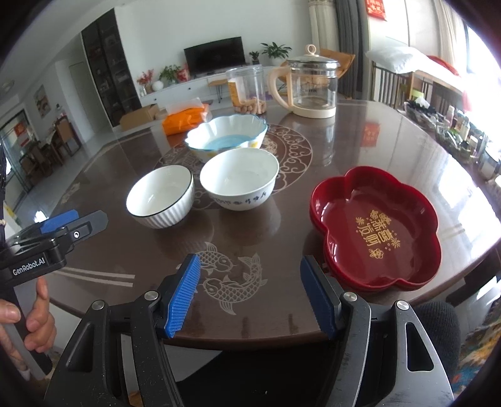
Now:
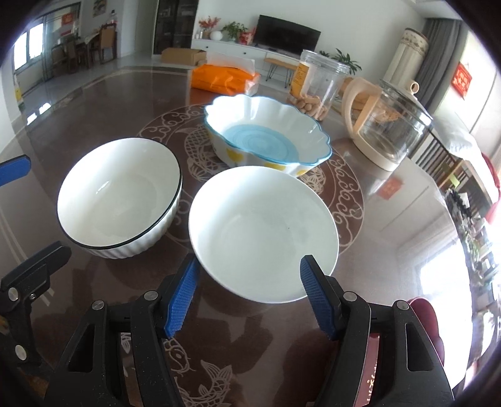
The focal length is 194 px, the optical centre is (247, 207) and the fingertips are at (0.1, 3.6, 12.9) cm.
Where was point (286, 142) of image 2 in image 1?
[242, 136]
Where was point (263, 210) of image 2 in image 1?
[239, 171]
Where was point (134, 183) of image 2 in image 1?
[167, 191]
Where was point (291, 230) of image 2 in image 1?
[259, 175]
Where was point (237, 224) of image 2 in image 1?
[229, 183]
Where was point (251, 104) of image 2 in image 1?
[210, 127]
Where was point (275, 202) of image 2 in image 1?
[243, 164]
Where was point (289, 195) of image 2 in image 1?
[248, 157]
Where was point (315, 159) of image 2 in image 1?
[257, 134]
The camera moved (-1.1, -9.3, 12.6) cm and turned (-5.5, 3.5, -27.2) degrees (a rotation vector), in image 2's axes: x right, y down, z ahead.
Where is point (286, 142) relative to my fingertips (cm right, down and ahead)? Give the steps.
In image 1: (242, 136)
Lens distortion: small
Without the rotation = (242, 136) rotated by (5.5, -3.5, 27.2) degrees = (269, 118)
Parallax in y = 118 - 142 = -24 px
Pixels from centre = 118 - 207 = -89 px
Depth = (focal length * move down - pixels from centre * move ahead) / parallax = (194 * (-9.3) - (-89) * 12.6) / (-24) = (-1804.2 - (-1121.4)) / (-24) = -682.8 / (-24) = 28.4 cm
Right of the camera: about 6.0 cm
Down from the camera: about -10.0 cm
Offset = (right, down, depth) - fingertips = (6.0, -10.0, 28.4) - (0.1, 3.6, 12.9) = (5.9, -13.6, 15.5) cm
Would closing now pinch that exact spot? no
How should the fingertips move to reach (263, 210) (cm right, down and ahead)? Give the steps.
In image 1: (239, 171)
Lens distortion: small
Without the rotation = (239, 171) rotated by (5.5, -3.5, 27.2) degrees = (249, 149)
Parallax in y = 149 - 210 = -61 px
Pixels from centre = 149 - 207 = -58 px
Depth = (focal length * move down - pixels from centre * move ahead) / parallax = (194 * (-9.3) - (-58) * 12.6) / (-61) = (-1804.2 - (-730.8)) / (-61) = -1073.4 / (-61) = 17.6 cm
Right of the camera = (x - centre x) * depth / focal length = (263 - 247) * 17.6 / 194 = 1.5 cm
Down from the camera = (y - centre y) * depth / focal length = (210 - 207) * 17.6 / 194 = 0.3 cm
Offset = (right, down, depth) - fingertips = (1.5, 0.3, 17.6) - (0.1, 3.6, 12.9) = (1.4, -3.3, 4.7) cm
Would closing now pinch that exact spot? no
